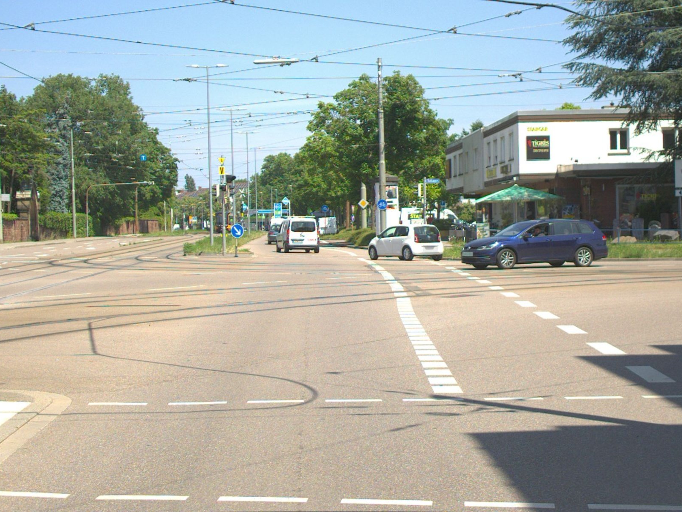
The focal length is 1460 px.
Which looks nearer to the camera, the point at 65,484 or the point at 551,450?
the point at 65,484

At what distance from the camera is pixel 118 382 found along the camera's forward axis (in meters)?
14.1

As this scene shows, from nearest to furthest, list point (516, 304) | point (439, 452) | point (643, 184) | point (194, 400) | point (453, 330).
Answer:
1. point (439, 452)
2. point (194, 400)
3. point (453, 330)
4. point (516, 304)
5. point (643, 184)

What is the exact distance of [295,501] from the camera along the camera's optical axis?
26.7 ft

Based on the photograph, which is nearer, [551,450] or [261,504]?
[261,504]

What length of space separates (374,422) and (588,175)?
67.3 metres

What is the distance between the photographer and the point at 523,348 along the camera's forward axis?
1711cm

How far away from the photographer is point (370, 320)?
72.9ft

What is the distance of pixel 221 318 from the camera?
22.6 metres

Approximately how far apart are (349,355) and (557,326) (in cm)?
501

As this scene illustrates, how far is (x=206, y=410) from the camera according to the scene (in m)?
11.9

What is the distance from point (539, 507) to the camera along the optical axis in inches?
319

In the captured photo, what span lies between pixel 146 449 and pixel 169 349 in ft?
23.8

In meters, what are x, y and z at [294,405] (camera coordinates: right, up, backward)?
(-0.39, -1.24, -12.15)

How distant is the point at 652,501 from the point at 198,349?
31.8 ft

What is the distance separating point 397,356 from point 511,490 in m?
7.80

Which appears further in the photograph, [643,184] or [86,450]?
[643,184]

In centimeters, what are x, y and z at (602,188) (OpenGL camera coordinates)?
(1332, 341, -7450)

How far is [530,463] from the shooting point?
9383 mm

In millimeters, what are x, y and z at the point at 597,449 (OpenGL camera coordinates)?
(1731, -1293, -9873)

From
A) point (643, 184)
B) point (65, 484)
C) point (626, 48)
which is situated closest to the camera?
point (65, 484)

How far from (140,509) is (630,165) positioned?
219 feet

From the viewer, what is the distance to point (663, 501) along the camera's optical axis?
814 cm
